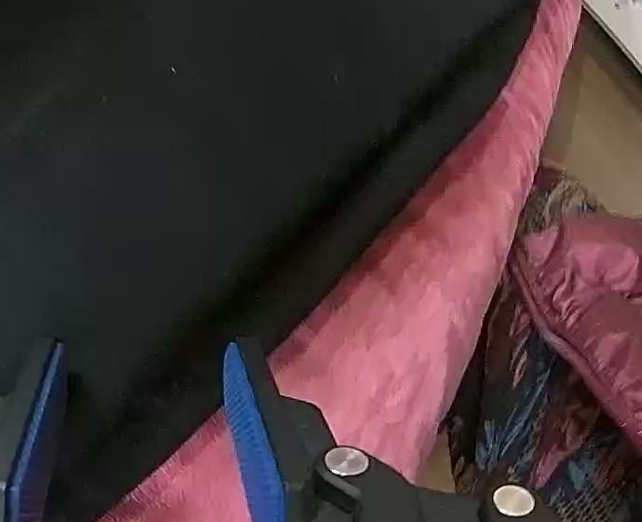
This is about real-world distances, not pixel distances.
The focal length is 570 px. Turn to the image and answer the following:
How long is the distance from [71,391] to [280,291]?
60 mm

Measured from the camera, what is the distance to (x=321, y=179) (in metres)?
0.161

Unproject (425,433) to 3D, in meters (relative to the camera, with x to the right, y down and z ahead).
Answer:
(0.035, 0.053, 0.171)

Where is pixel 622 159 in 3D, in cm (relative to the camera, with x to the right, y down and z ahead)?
(82.0, -22.6, 133.9)

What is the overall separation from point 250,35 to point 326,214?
6.1 cm

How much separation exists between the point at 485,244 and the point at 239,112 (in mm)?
109

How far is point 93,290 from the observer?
0.399ft

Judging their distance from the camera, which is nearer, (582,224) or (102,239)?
(102,239)

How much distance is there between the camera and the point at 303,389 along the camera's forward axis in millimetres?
153

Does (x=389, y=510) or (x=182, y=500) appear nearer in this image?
(x=389, y=510)

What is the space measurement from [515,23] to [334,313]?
0.592ft

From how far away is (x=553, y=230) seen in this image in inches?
12.06

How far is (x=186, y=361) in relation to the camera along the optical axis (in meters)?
0.132

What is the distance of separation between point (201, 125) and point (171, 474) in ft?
0.299

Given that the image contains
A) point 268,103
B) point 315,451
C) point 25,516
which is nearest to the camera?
point 25,516

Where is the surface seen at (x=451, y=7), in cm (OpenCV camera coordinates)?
(6.2, -10.3, 22.3)

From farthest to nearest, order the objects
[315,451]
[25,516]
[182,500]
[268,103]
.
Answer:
[268,103] > [182,500] > [315,451] > [25,516]

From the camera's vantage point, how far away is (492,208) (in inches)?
8.72

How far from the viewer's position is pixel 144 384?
0.406 ft

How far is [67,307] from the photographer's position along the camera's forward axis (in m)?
0.118

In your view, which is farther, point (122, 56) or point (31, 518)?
point (122, 56)

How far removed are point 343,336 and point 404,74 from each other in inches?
3.69

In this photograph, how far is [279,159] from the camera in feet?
0.514
